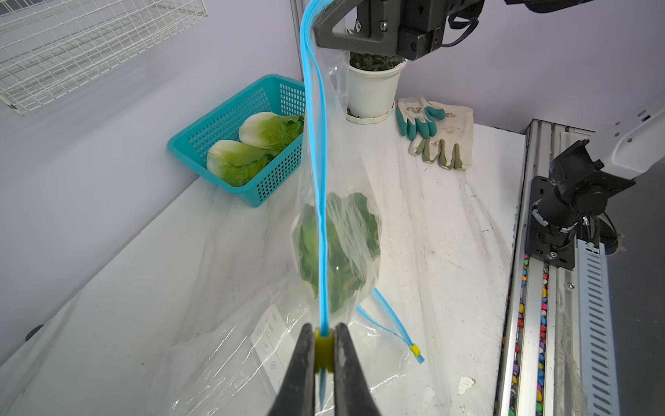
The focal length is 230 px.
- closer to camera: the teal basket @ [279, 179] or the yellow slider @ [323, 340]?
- The yellow slider, I think.
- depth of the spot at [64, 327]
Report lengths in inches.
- It's 16.4 inches away.
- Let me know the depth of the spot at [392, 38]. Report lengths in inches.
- Looks like 8.7 inches.
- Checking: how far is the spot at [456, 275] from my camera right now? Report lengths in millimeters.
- Maybe 421 millimeters.
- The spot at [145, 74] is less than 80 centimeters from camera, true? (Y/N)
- Y
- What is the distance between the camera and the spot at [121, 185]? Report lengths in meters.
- I'd say 0.483 meters.
